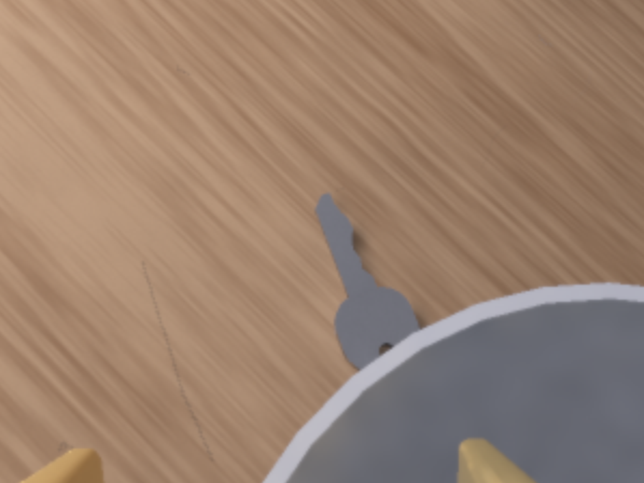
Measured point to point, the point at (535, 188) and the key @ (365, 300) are 0.057 meters apart.
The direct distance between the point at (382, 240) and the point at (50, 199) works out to 0.081 meters.
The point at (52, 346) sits 0.179 meters from the camera.
